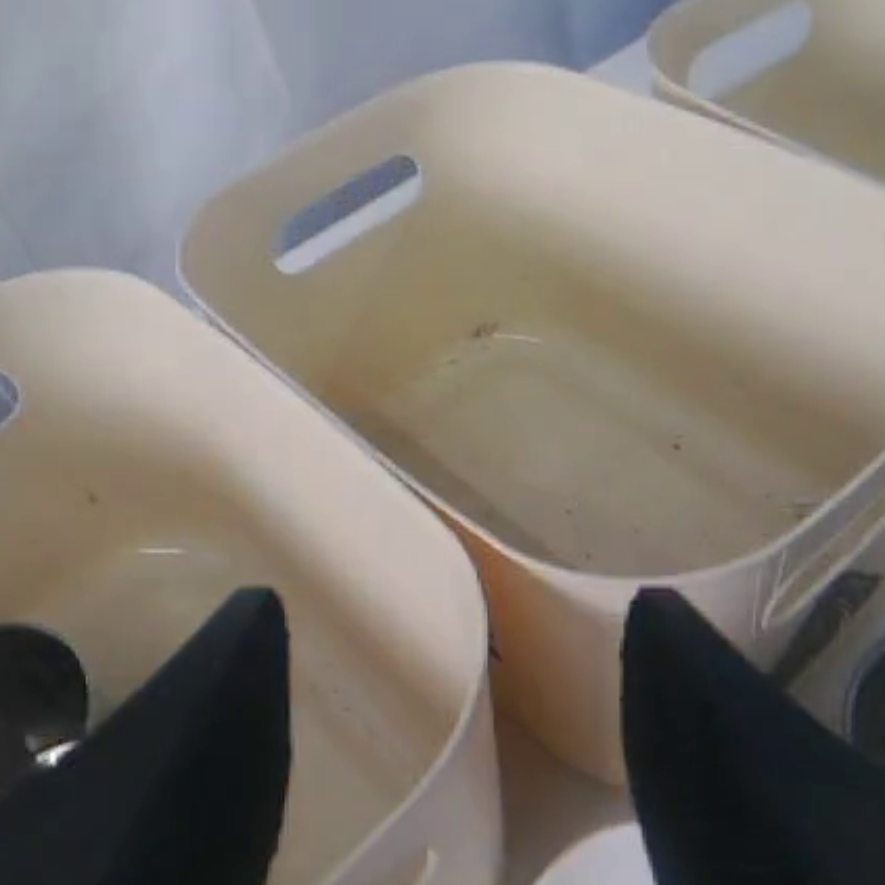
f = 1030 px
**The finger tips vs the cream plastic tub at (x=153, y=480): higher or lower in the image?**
Lower.

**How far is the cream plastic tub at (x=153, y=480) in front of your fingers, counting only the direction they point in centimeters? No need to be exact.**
28 cm.

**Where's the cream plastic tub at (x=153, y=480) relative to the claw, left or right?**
Left.

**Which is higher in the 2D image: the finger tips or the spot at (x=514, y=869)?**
The finger tips.

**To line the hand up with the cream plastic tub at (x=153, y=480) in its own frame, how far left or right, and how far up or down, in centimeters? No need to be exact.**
12 cm to the left / 11 cm down.

